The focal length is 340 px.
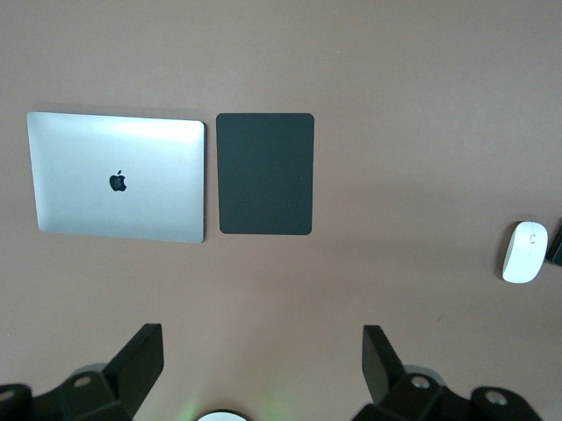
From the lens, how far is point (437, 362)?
65.4 cm

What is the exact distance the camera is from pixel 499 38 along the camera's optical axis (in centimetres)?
53.2

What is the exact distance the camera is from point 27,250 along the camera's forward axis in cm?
62.8

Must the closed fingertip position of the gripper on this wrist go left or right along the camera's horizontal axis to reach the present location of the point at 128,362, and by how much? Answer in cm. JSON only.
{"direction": "left", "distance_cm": 4.3}

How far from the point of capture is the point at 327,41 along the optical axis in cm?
54.0

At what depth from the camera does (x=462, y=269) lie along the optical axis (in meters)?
0.613

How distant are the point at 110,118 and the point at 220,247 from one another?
0.944 ft

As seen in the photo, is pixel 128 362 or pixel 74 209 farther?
pixel 74 209

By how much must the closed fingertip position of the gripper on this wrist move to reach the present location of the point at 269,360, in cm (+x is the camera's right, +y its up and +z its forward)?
(-1.8, -22.5, 49.9)

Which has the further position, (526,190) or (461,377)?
(461,377)

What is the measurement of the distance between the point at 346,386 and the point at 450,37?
25.66 inches

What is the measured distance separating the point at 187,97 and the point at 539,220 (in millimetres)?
642

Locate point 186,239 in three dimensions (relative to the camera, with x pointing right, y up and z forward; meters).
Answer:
(-0.174, -0.044, 0.608)

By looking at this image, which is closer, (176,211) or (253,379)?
(176,211)

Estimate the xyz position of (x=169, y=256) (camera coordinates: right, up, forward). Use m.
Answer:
(-0.209, -0.078, 0.623)

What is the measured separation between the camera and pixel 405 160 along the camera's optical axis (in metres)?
0.576

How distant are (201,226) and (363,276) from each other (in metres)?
0.307

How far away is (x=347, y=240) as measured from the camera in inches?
23.91

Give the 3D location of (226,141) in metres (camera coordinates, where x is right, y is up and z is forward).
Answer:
(-0.096, 0.123, 0.575)

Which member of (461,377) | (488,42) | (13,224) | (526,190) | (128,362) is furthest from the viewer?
(461,377)

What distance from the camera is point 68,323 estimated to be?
65.7cm

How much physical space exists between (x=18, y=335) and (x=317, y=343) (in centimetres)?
58.9

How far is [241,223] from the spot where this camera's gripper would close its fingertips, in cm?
44.8

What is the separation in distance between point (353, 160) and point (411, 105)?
0.419 ft

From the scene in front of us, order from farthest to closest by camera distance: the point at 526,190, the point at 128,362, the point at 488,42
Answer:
the point at 526,190
the point at 488,42
the point at 128,362

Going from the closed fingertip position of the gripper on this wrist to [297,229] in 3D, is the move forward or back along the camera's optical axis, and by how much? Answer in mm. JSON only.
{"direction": "forward", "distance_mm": 441}

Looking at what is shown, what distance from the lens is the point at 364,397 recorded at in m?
0.675
